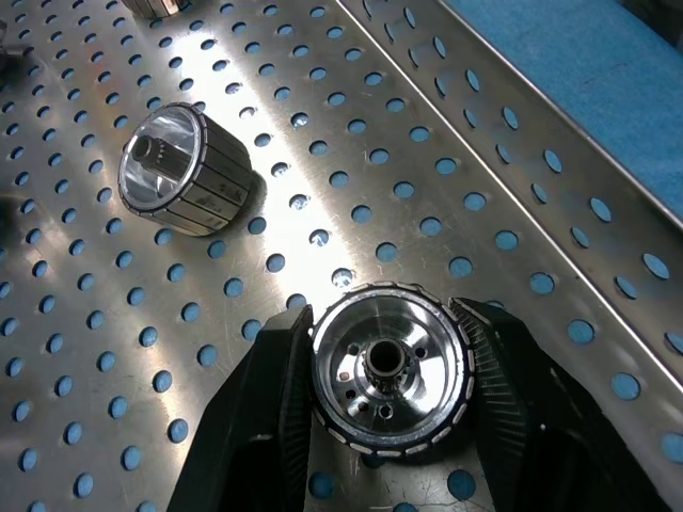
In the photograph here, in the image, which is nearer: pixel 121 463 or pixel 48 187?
pixel 121 463

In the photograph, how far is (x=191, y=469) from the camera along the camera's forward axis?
6.1 centimetres

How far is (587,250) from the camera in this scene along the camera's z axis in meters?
0.11

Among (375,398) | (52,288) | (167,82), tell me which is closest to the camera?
(375,398)

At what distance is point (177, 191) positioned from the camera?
118 mm

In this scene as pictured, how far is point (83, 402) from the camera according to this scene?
0.13 meters

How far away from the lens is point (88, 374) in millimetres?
129

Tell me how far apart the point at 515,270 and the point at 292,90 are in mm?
101

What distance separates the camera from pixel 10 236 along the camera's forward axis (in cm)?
15.9

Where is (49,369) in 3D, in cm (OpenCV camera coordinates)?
(-9.4, 3.5, 13.3)

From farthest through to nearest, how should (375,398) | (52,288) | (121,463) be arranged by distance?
(52,288) > (121,463) > (375,398)

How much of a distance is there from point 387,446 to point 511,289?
0.05 m

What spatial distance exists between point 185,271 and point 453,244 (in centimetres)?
8.4

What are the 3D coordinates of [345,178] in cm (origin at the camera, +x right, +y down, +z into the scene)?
(0.1, -2.7, 13.6)

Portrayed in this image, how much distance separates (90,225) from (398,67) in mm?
125

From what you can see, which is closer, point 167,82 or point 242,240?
point 242,240

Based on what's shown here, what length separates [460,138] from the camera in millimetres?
131

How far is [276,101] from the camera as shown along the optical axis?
0.503ft

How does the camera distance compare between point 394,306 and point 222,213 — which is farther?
point 222,213

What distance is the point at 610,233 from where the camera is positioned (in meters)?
0.11

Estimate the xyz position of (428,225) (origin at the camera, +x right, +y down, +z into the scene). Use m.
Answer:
(0.025, -0.010, 0.124)

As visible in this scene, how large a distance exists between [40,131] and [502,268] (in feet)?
0.64

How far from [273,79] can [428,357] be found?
0.391 ft
